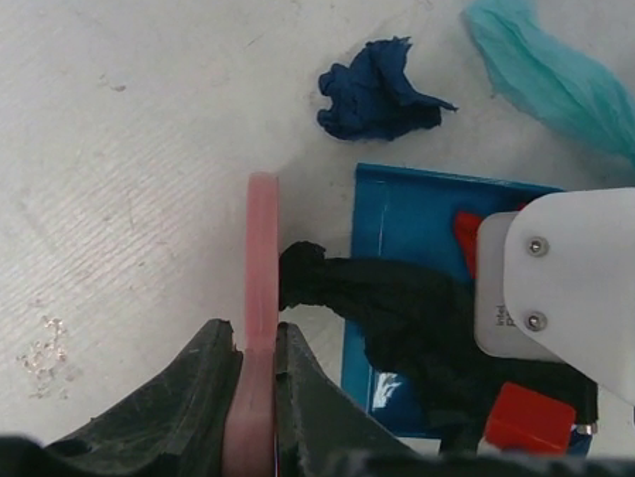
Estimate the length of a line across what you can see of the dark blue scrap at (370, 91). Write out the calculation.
True size ≈ 3.9 cm
Opposite edges: (351, 63), (401, 135)
Size in pixels = sqrt((401 - 351)^2 + (135 - 63)^2) = 88 px
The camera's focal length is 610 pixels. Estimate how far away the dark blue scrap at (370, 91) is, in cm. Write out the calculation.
Depth = focal length * true size / size in pixels = 610 * 3.9 / 88 = 27.0 cm
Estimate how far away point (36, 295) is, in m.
0.28
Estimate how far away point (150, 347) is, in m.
0.28
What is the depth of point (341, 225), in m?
0.29
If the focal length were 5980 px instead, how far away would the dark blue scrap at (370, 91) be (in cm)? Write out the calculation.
Depth = focal length * true size / size in pixels = 5980 * 3.9 / 88 = 265.0 cm
